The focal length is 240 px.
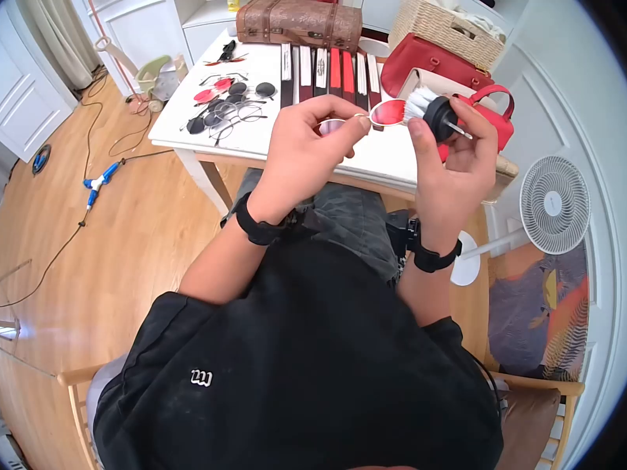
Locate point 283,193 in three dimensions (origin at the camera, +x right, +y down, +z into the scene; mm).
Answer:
(-29, -40, 232)

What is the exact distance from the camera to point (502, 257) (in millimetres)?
1183

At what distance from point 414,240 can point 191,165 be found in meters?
0.616

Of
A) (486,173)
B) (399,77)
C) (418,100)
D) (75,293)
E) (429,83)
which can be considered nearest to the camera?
(486,173)

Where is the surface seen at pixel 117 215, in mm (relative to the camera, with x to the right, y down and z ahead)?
(-1049, -106, 977)

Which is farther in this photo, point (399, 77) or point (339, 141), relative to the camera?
point (399, 77)

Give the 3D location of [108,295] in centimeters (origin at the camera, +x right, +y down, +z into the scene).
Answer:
(-103.2, 32.0, 86.8)

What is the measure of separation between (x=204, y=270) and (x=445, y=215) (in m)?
0.299

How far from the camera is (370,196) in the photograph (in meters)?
0.603

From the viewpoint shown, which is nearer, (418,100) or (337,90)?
(418,100)

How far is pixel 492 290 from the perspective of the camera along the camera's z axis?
3.946ft

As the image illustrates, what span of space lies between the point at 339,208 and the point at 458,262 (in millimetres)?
1001

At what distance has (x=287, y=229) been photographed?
28.8 centimetres

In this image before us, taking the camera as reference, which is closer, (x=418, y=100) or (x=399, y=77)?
(x=418, y=100)

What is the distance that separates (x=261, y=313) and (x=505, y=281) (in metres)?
1.519

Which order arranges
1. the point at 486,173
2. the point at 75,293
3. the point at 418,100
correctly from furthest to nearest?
the point at 75,293 → the point at 418,100 → the point at 486,173

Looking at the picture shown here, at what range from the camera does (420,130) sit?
18.8 centimetres

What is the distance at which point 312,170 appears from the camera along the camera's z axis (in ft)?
0.721

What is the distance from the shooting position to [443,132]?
0.620 feet

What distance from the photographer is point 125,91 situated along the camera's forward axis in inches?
44.22

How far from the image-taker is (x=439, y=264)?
0.262m

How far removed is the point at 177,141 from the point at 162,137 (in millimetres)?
46

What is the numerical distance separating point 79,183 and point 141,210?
22.37 inches
